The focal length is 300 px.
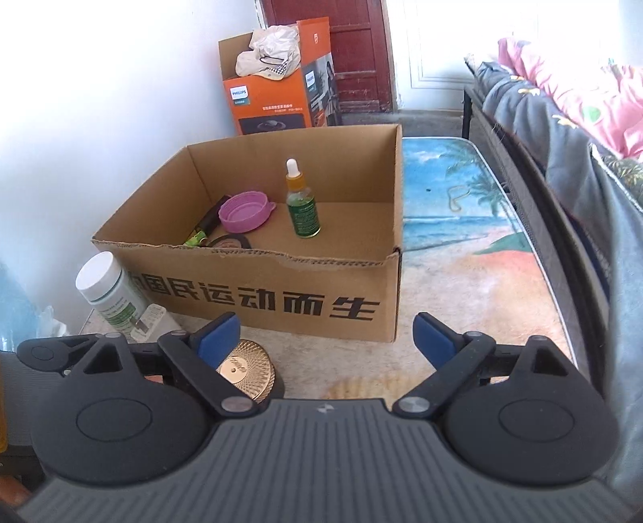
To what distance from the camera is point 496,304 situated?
0.256 meters

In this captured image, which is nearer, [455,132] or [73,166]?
[73,166]

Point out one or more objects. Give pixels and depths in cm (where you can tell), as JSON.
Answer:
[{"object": "pink plastic lid", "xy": [244, 211]}, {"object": "corrugated cardboard box", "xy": [281, 290], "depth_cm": 21.9}, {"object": "upright glass dropper bottle", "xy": [302, 209]}]

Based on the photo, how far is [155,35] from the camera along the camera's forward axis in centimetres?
84.5

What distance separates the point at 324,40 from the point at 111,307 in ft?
4.935

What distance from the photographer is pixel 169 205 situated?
370mm

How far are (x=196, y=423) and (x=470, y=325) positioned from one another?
256 mm

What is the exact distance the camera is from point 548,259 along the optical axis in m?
0.448

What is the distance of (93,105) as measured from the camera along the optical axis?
0.684 metres

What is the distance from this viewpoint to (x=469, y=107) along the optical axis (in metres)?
1.155

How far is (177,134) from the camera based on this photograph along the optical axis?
3.627ft

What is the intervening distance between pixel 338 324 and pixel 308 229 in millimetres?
148

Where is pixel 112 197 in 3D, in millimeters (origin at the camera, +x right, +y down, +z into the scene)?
(-731, -173, 834)

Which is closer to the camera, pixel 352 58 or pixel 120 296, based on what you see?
pixel 120 296

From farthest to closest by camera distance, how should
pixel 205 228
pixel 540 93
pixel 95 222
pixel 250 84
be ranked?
pixel 250 84 > pixel 95 222 > pixel 540 93 > pixel 205 228

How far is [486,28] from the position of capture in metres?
1.273

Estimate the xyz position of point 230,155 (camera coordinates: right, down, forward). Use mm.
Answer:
(-133, -129, 395)

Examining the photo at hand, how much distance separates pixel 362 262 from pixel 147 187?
0.301 m
